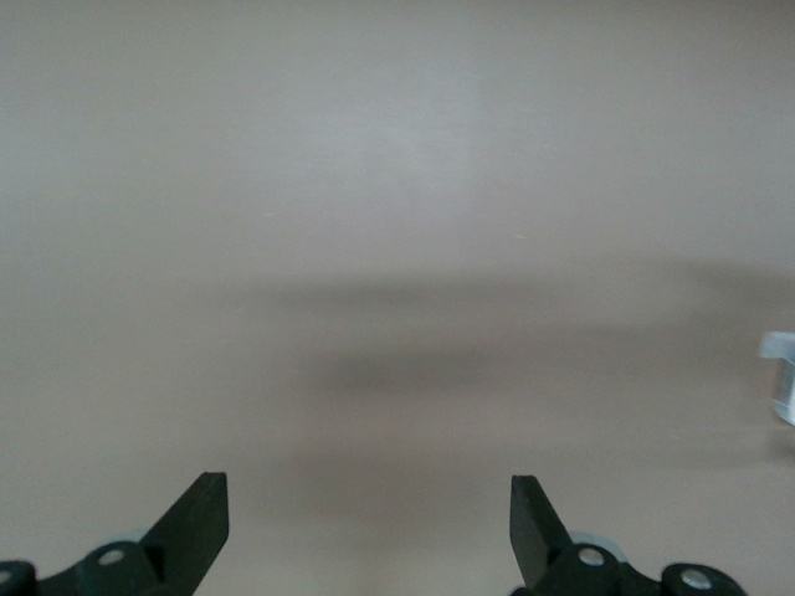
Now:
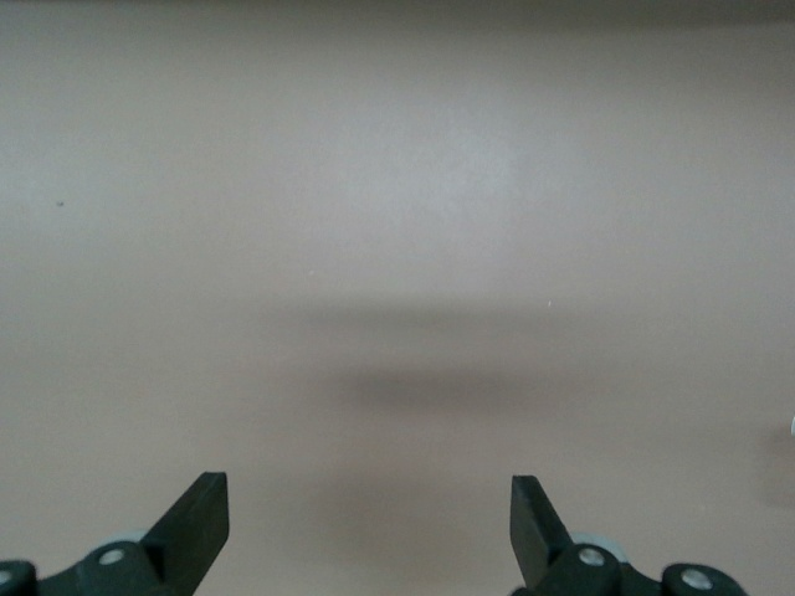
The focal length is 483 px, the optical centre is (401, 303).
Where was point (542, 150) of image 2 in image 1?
[513, 72]
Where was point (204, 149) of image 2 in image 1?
[140, 80]
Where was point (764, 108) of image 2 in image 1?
[745, 19]
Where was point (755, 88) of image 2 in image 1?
out of view
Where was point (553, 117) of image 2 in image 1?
[524, 34]
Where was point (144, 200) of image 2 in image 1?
[76, 140]
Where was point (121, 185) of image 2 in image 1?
[46, 124]
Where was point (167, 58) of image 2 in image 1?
out of view
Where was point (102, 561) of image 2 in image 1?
on the gripper
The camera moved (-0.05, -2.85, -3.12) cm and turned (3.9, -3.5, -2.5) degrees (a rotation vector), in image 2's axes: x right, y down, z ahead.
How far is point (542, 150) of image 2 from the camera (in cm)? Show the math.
Same point in image 1: (513, 72)
Lens distortion: small
Corrected for the turn = (513, 72) rotated by (-3.9, 3.5, 2.5) degrees = (550, 113)
Shift in y = 113 - 150 = -37 px
Pixels from centre = 113 - 303 = -190 px
Depth = (focal length * move down - pixels from centre * move ahead) / shift = (483 * (-2.85) - (-190) * (-3.12)) / (-37) = (-1376.55 - 592.8) / (-37) = -1969.35 / (-37) = 53.2 cm
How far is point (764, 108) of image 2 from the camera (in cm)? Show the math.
Same point in image 1: (745, 19)
Lens distortion: small
Corrected for the turn = (745, 19) rotated by (-3.9, 3.5, 2.5) degrees = (789, 65)
Shift in y = 65 - 108 = -43 px
Pixels from centre = 65 - 303 = -238 px
Depth = (focal length * move down - pixels from centre * move ahead) / shift = (483 * (-2.85) - (-238) * (-3.12)) / (-43) = (-1376.55 - 742.56) / (-43) = -2119.11 / (-43) = 49.3 cm
